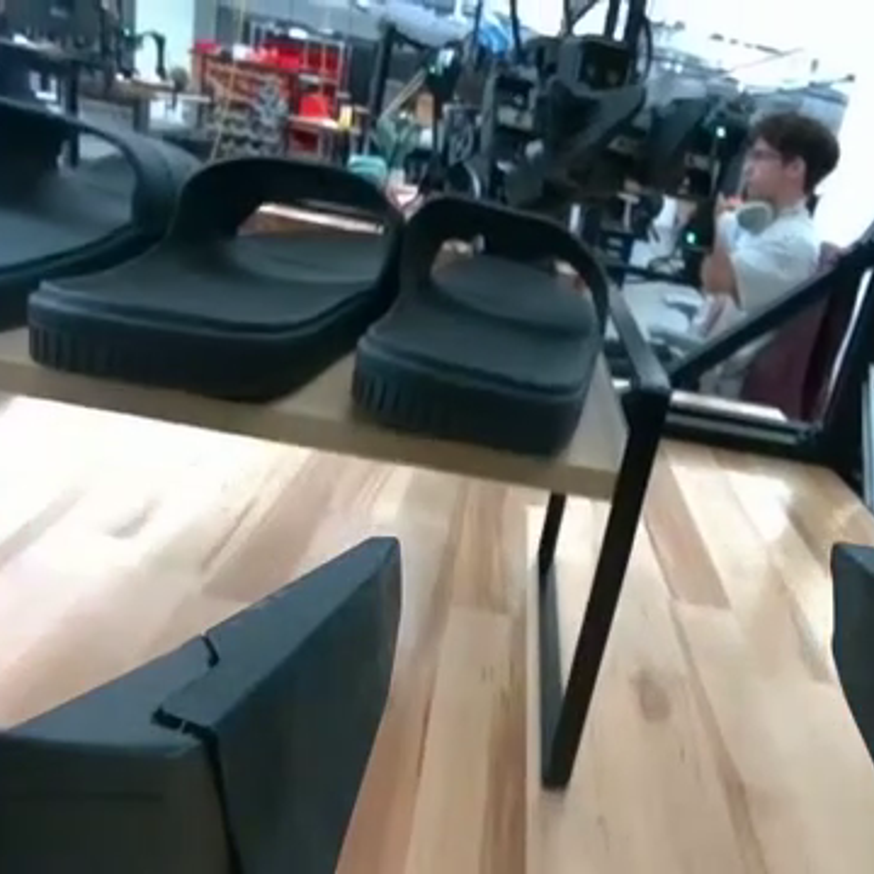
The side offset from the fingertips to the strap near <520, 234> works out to 28 mm to the left.
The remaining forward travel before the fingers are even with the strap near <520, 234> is 282 mm.
